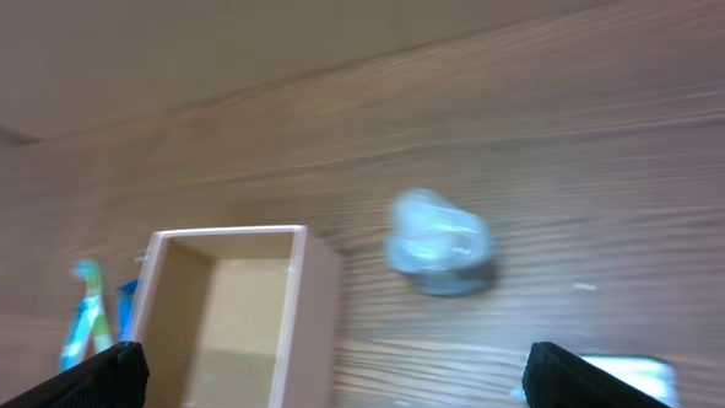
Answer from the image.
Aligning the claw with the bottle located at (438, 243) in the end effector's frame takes 3.1 inches to the right and 2.7 inches down.
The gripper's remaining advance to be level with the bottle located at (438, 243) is 7.6 inches.
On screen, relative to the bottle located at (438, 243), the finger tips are lower.
